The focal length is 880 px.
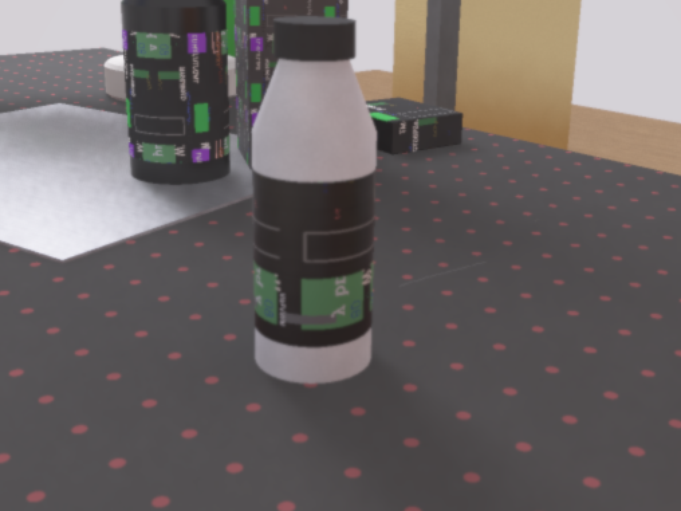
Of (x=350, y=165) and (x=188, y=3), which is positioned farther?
(x=188, y=3)

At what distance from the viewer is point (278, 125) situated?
31.1 centimetres

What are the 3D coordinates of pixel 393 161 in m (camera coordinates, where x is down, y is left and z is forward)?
(-0.071, -0.040, 0.666)

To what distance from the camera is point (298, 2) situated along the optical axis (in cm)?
59.5

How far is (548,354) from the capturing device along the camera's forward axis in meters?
0.36

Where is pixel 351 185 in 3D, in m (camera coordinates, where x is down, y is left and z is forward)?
(-0.025, -0.004, 0.317)

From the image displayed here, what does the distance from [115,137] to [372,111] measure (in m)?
0.21

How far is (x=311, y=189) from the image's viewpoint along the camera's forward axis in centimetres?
31.3

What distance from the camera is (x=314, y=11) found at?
0.60 metres

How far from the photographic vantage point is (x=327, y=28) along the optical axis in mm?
302

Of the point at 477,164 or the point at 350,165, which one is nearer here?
the point at 350,165

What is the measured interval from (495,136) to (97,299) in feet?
1.45

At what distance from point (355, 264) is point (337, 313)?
0.02 metres

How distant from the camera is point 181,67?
56.3 centimetres

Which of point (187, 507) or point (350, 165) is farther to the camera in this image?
point (350, 165)

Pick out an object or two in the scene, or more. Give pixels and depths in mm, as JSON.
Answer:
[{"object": "bottle", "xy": [176, 65], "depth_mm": 562}, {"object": "box", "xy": [413, 125], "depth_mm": 689}]

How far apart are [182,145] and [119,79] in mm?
326

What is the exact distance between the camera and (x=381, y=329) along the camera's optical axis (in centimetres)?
38.6
